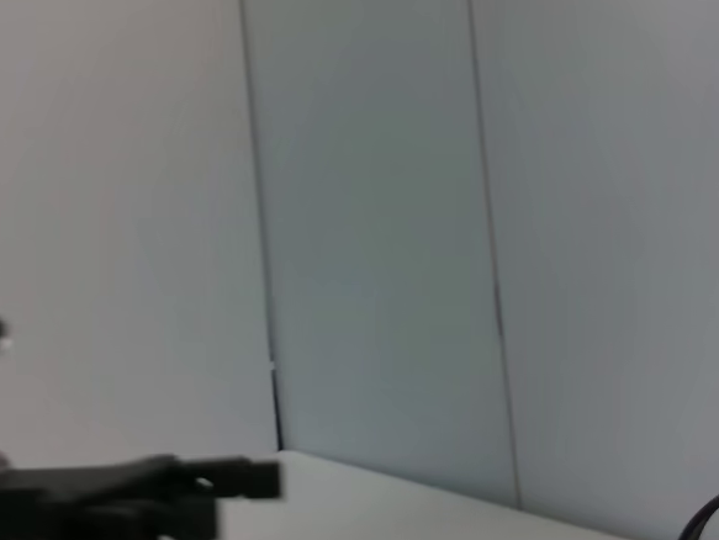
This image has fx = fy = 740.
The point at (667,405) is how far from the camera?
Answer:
55.0 cm
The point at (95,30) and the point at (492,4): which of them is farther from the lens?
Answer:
the point at (95,30)
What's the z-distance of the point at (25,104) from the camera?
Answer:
79.3 cm
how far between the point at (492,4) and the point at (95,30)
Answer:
45.6 cm
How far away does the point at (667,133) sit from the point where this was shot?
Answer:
53.0 cm
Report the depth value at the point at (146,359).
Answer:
86.9 cm
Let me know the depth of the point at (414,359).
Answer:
76.0 cm
